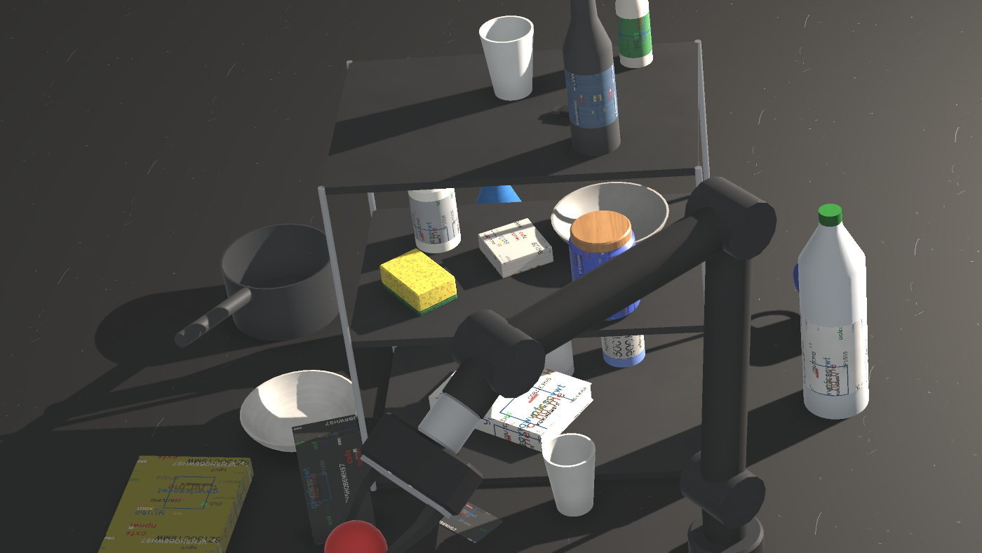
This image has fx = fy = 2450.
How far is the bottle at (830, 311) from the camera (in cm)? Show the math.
Real span ≈ 8.6 cm
Edge pixels: (800, 312), (866, 310)
Span in pixels = √((866 − 800)² + (312 − 310)²) = 66 px
Depth = focal length × real span / span in pixels = 2450 × 8.6 / 66 = 319.2 cm
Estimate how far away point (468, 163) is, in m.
3.02
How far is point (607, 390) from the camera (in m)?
3.40
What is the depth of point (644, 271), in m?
2.78
